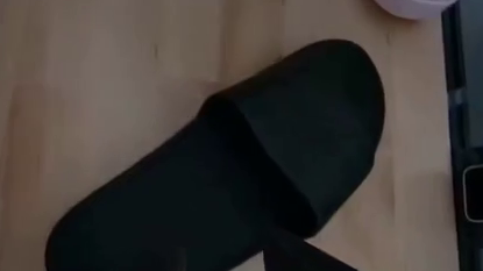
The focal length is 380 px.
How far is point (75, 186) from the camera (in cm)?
23.0
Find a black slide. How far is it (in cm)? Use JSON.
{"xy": [260, 170], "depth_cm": 21.4}
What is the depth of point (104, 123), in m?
0.241
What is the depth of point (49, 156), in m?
0.230
